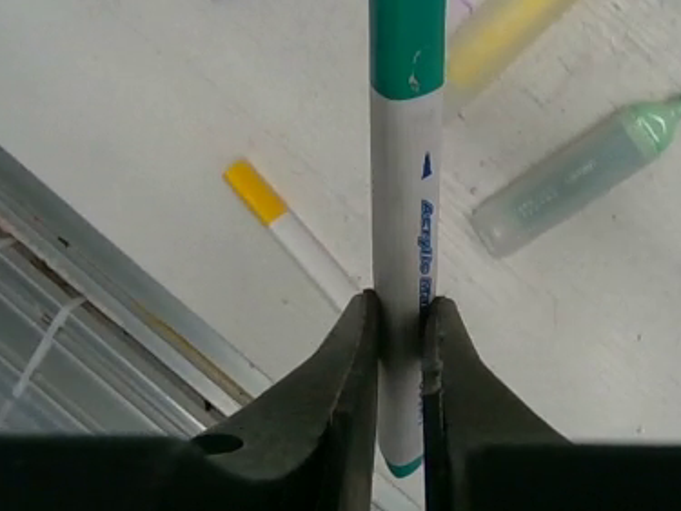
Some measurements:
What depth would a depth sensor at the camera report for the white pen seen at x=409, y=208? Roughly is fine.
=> 12 centimeters
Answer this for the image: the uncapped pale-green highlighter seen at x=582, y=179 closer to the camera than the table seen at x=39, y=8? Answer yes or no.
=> Yes
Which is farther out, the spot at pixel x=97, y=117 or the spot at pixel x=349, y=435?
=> The spot at pixel x=97, y=117
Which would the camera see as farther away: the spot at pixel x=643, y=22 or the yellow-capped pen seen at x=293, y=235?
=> The yellow-capped pen seen at x=293, y=235
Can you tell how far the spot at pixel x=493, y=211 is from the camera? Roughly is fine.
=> 30 centimeters
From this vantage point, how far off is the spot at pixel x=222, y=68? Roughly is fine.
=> 32 centimeters
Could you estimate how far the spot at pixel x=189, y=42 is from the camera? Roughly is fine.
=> 32 centimeters
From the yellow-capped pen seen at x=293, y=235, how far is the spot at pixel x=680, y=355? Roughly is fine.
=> 18 centimeters
